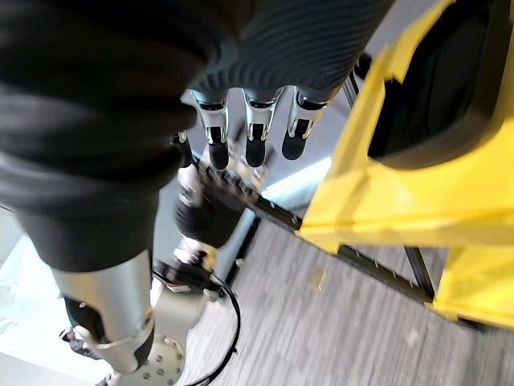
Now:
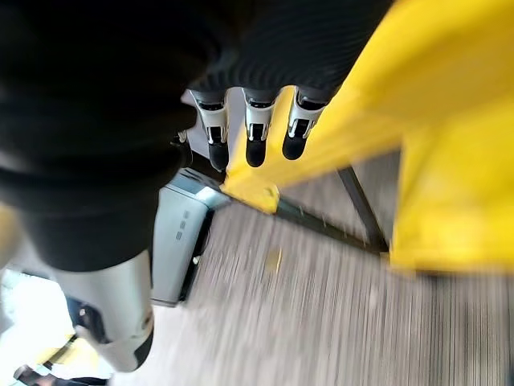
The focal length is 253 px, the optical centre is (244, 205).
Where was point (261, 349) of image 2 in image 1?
[294, 359]
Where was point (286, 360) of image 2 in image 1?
[317, 374]
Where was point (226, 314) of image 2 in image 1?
[264, 320]
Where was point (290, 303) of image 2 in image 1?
[327, 323]
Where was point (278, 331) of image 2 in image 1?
[312, 346]
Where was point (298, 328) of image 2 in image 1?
[333, 347]
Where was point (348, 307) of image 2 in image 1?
[386, 339]
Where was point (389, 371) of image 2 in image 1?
out of view
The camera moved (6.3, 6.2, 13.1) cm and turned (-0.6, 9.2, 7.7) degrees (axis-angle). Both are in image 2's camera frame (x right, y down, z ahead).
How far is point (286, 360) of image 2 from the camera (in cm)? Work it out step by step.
Match in image 1: (317, 374)
Lens distortion: small
Without the rotation = (317, 374) rotated by (0.6, -9.2, -7.7) degrees = (295, 356)
Shift in x = 295 - 286 = 9 px, too small to triangulate
Depth: about 105.0 cm
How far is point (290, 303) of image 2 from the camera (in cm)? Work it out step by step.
Match in image 1: (327, 323)
Lens distortion: small
Without the rotation = (327, 323) rotated by (0.6, -9.2, -7.7) degrees = (298, 306)
Shift in x = 298 - 290 = 8 px, too small to triangulate
Depth: about 115.3 cm
